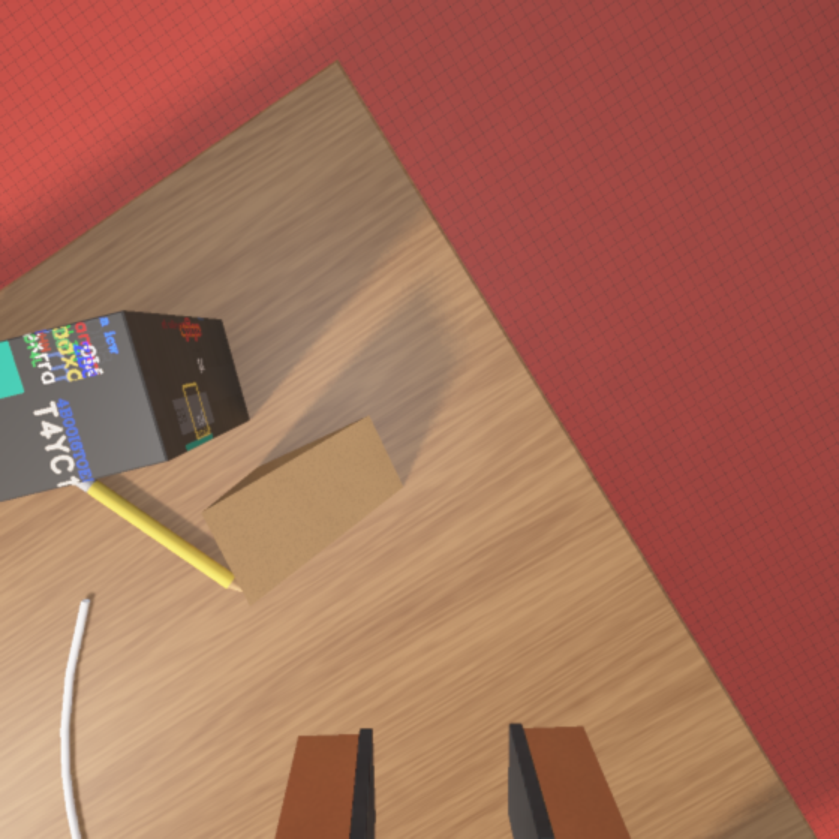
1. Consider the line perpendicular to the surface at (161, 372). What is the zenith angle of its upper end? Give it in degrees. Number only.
90
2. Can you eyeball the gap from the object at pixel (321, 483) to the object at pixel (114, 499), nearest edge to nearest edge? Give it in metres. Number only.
0.042
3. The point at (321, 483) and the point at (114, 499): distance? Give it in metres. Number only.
0.138
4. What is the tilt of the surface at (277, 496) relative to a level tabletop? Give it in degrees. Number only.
53
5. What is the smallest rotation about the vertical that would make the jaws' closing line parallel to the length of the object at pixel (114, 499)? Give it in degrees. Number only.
38
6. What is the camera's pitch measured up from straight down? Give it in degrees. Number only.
7
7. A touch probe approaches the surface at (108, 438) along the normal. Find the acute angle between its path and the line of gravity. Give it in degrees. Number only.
0
